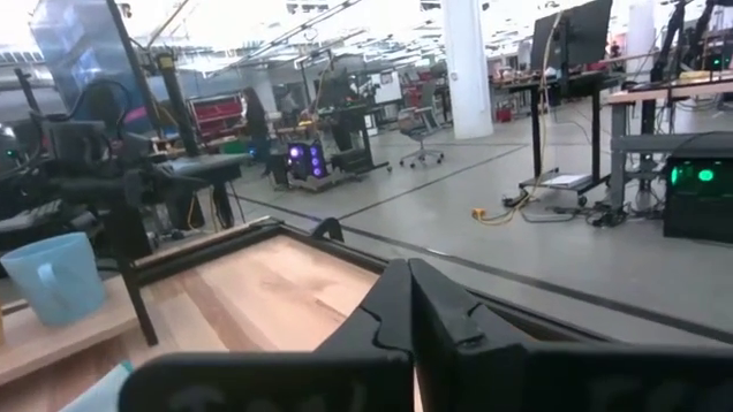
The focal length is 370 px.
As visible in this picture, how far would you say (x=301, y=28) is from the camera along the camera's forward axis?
5.45 m

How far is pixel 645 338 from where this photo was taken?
1430 millimetres

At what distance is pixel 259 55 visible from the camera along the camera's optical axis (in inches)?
214.54

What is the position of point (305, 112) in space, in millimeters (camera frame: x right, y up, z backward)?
(-855, 1328, -5290)

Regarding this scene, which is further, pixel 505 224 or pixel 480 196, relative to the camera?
pixel 480 196

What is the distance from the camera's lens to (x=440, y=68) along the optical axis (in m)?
5.82

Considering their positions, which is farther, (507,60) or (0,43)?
(507,60)

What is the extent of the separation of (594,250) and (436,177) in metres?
2.39

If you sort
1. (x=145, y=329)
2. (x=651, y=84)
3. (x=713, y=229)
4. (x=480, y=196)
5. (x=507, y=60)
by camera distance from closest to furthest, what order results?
(x=145, y=329) → (x=713, y=229) → (x=651, y=84) → (x=480, y=196) → (x=507, y=60)

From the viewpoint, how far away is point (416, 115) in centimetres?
564.4

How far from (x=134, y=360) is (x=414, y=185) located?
392.9 centimetres

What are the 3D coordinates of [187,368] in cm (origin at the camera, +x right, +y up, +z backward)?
(-1.7, -1.5, -3.5)

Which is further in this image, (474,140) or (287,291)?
(474,140)

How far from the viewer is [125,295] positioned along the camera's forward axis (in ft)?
1.73

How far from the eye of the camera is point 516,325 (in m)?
0.37

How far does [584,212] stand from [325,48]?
435.9cm

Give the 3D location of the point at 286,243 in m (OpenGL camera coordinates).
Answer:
(-0.161, -0.075, -0.752)

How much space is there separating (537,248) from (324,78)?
3.93m

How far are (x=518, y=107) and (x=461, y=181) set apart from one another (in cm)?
282.2

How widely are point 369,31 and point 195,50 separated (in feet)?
8.21

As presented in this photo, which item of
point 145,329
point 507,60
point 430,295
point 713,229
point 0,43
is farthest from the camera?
point 507,60

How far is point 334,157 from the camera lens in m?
5.16

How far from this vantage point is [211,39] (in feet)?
16.88
